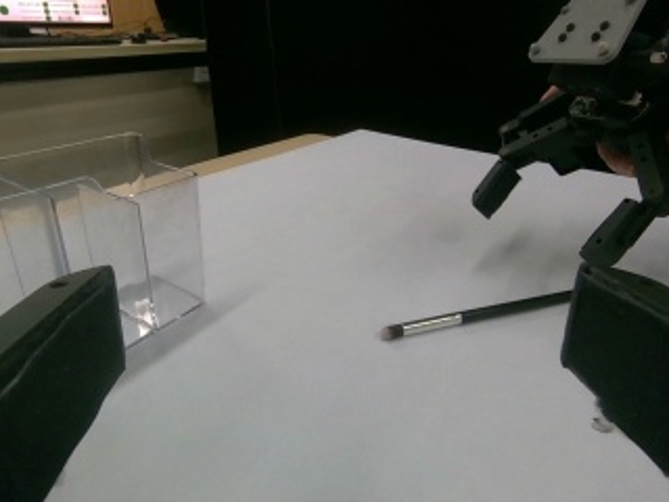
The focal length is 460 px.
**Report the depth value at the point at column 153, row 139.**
In camera coordinates, the point at column 153, row 139 has a depth of 1.736 m.

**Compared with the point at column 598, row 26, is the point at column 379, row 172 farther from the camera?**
yes

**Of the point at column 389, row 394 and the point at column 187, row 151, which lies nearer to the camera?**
Of the two, the point at column 389, row 394 and the point at column 187, row 151, the one nearest the camera is the point at column 389, row 394.

